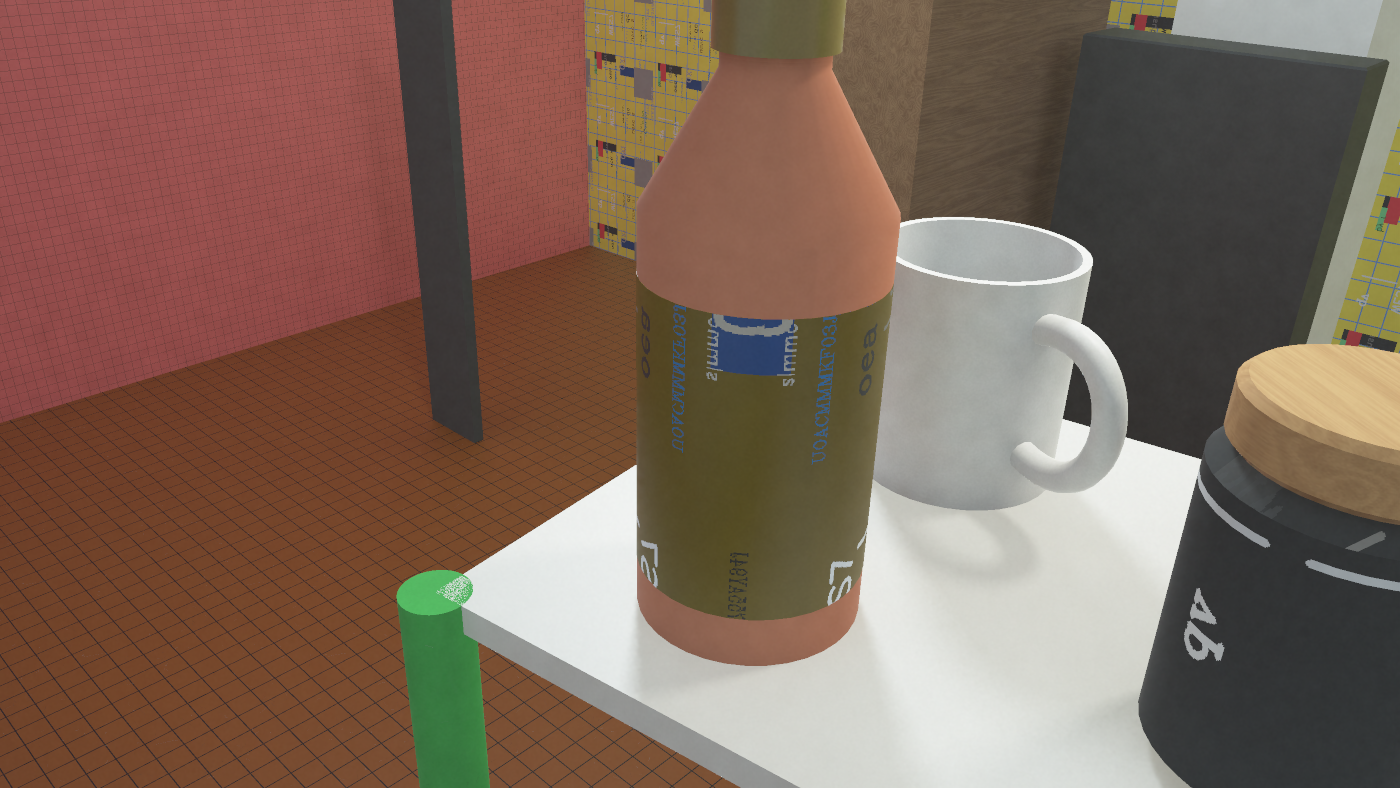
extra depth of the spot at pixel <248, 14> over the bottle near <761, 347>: 3.08 m
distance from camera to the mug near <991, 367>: 0.33 m
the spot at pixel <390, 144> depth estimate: 3.83 m
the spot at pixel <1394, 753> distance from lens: 0.22 m
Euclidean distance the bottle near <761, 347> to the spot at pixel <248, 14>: 3.57 m
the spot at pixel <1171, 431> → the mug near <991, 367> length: 1.94 m
